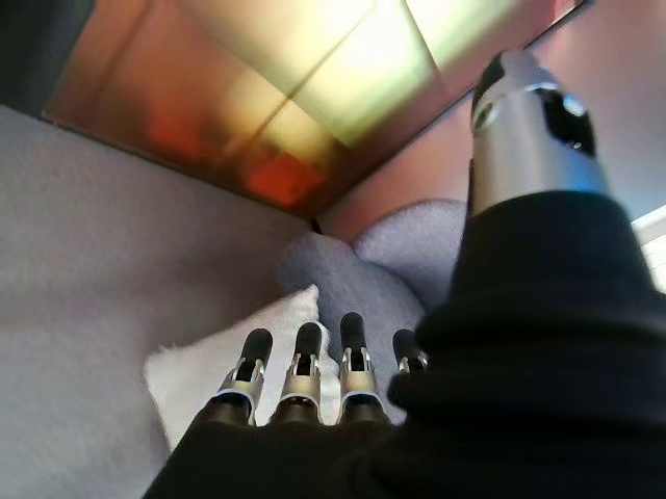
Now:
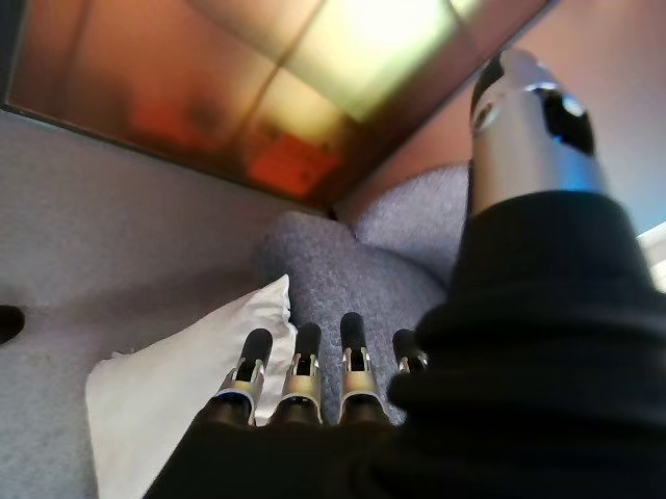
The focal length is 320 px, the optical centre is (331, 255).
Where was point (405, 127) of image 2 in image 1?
[383, 153]
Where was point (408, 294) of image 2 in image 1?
[394, 300]
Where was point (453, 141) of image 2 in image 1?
[423, 170]
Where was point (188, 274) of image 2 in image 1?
[206, 278]
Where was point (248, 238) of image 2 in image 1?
[249, 245]
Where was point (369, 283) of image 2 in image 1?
[369, 291]
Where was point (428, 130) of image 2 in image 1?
[402, 158]
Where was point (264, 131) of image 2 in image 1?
[265, 150]
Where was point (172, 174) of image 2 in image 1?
[183, 184]
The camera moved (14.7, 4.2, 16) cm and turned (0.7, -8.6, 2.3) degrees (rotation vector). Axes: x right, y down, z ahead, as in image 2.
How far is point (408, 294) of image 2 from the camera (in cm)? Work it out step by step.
Match in image 1: (394, 300)
Lens distortion: small
Without the rotation = (394, 300) rotated by (-0.7, 8.6, -2.3) degrees = (448, 302)
Parallax in x = 448 - 408 = 40 px
Pixels from centre = 448 - 331 = 117 px
Depth = (focal length × move right - pixels from centre × move ahead) / parallax = (320 × 14.7 - 117 × 16) / 40 = (4704 - 1872) / 40 = 2832 / 40 = 70.8 cm
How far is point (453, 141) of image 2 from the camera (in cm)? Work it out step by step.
Match in image 1: (423, 170)
Lens distortion: small
Without the rotation = (423, 170) rotated by (-0.7, 8.6, -2.3) degrees = (474, 165)
Parallax in y = 165 - 141 = 24 px
Pixels from centre = 165 - 255 = -90 px
Depth = (focal length × move down - pixels from centre × move ahead) / parallax = (320 × 4.2 - (-90) × 16) / 24 = (1344 - (-1440)) / 24 = 2784 / 24 = 116.0 cm
